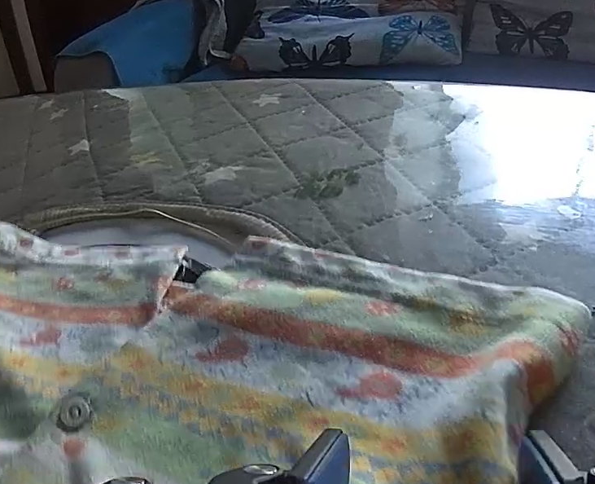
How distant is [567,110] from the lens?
1.186ft

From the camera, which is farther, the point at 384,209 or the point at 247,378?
the point at 384,209

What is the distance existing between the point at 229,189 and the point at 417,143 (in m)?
0.11

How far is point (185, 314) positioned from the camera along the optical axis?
252mm

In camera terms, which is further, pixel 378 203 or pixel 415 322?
pixel 378 203

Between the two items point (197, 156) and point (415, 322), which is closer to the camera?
point (415, 322)

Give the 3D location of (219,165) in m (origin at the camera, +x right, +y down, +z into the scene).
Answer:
(-0.048, -0.046, 0.366)

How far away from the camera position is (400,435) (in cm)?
17.4

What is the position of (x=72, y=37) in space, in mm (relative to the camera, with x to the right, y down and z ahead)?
(-1086, -949, 2595)

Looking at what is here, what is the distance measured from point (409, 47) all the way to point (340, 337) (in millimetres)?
1326

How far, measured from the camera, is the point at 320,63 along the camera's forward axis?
1.47 metres

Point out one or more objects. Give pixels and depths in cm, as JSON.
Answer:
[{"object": "garment", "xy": [271, 377], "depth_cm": 21.3}]

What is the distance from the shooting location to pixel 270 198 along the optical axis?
321 millimetres

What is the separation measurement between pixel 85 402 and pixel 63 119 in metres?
0.36

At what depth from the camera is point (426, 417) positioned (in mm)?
175

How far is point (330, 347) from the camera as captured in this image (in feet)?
0.71

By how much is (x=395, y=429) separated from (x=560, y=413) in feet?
0.18

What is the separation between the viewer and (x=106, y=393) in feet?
0.73
